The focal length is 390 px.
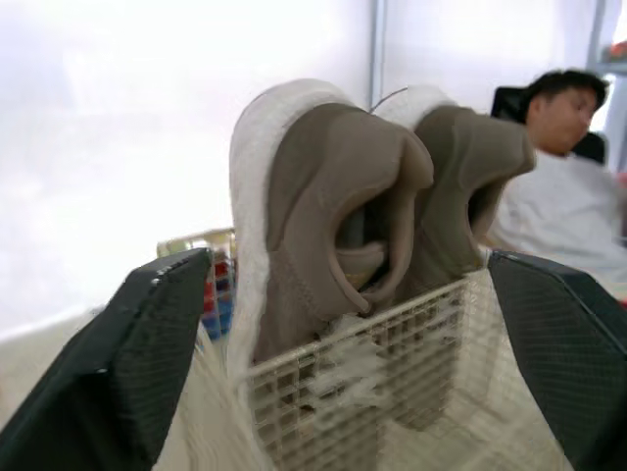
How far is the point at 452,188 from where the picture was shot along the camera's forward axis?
236 mm

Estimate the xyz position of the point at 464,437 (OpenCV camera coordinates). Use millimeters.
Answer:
(135, 184, 344)

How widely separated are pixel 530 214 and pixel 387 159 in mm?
944

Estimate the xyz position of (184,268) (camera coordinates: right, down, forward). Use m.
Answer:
(-0.027, 0.007, 0.081)

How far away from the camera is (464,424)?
0.35 m

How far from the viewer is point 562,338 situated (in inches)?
2.81

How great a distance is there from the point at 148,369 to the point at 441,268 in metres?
0.21

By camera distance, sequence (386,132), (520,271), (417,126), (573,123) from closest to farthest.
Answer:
(520,271) < (386,132) < (417,126) < (573,123)

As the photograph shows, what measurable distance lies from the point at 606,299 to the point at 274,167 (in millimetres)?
145

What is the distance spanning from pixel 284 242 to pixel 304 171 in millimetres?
36

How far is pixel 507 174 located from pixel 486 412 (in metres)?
0.23

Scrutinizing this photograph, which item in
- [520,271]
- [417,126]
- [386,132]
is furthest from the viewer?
[417,126]

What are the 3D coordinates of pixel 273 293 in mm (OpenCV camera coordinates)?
(-21, 31, 195)

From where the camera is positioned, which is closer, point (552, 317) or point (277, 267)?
point (552, 317)

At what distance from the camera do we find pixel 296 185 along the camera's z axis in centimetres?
17.8

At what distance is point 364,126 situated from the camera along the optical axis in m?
0.17

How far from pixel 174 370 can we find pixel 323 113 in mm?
137

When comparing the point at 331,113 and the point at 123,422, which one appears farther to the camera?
the point at 331,113

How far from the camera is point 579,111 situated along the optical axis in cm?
101.4

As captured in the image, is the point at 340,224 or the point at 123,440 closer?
the point at 123,440

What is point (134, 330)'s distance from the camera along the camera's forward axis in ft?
0.20

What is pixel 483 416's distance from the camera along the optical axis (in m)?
0.35

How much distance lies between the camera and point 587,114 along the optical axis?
1.02 m
